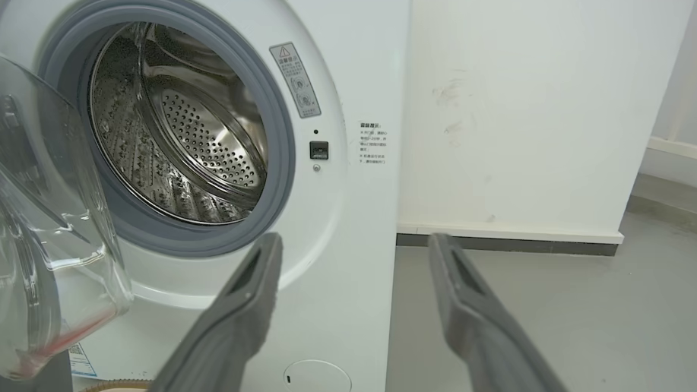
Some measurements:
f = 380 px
Is it the case that the surface at (358, 93) is closer to the camera than the surface at (608, 389)? Reply YES or NO.
YES.

Could you figure out which of the surface at (587, 96) and the surface at (220, 23) is farther away? Tell me briefly.
It would be the surface at (587, 96).

Please tell me whether the surface at (320, 232) or the surface at (409, 349) is farther from the camera. Tell me briefly.
The surface at (409, 349) is further.

